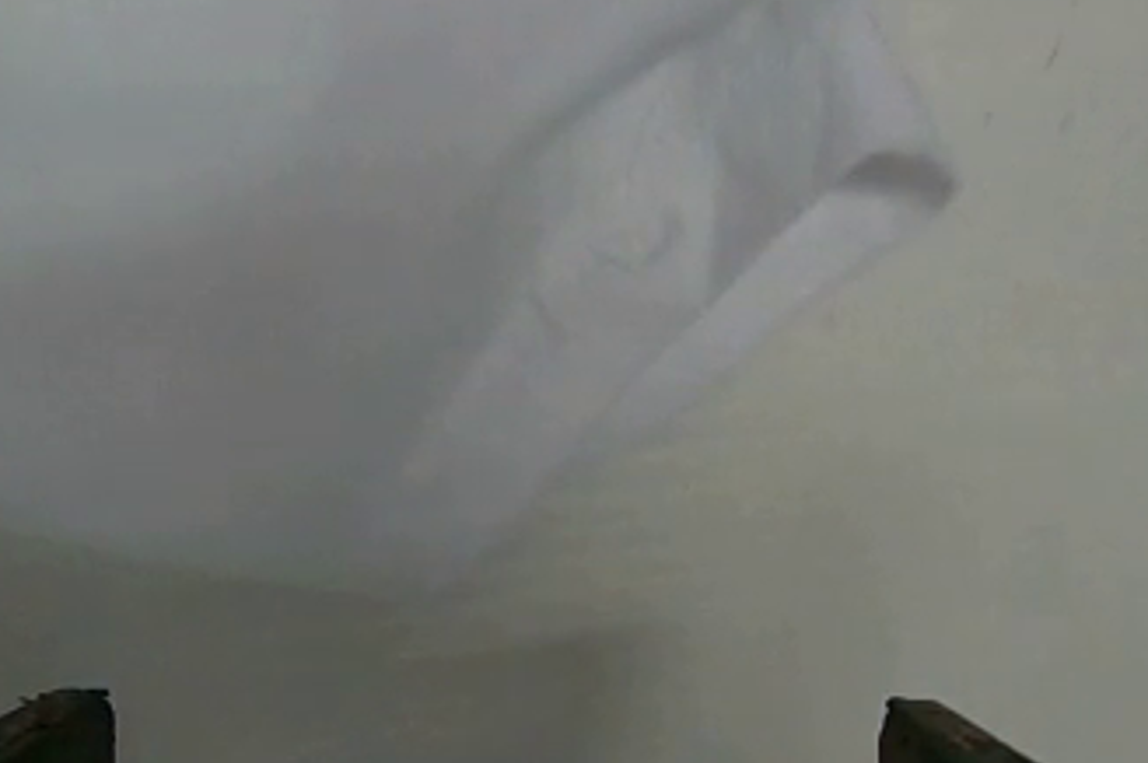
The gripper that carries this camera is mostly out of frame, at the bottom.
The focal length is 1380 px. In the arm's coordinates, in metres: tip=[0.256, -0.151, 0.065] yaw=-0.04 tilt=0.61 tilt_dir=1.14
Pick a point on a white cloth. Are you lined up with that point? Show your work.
White cloth: at (208, 141)
Where the gripper would land if it went straight down: (406, 572)
Error right in the picture: about -0.023 m
Error up in the picture: about 0.060 m
Picture right, in the arm's axes = (cos(yaw), sin(yaw)) = (cos(-0.04), sin(-0.04)) = (0.999, -0.040)
Picture up, in the arm's axes = (-sin(yaw), cos(yaw)) = (0.040, 0.999)
Move = error right * picture right + error up * picture up = -0.023 * (0.999, -0.040) + 0.060 * (0.040, 0.999) = (-0.021, 0.061) m
New position = tip + move = (0.256, -0.151) + (-0.021, 0.061) = (0.235, -0.090) m
Distance to move = sqrt((-0.021)^2 + 0.061^2) = 0.065 m
Lined up (within 0.02 m)? 0.065 >= 0.02, so no
